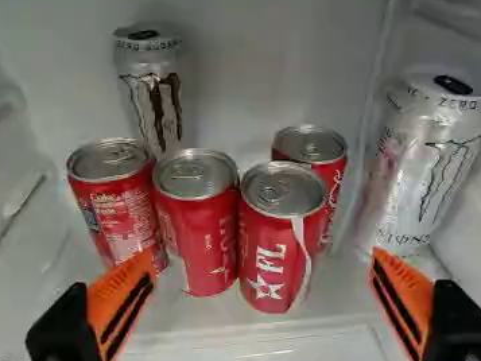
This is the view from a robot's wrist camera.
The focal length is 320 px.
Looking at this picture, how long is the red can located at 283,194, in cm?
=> Maybe 10.9cm.
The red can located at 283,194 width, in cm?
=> It's about 5.0cm across.
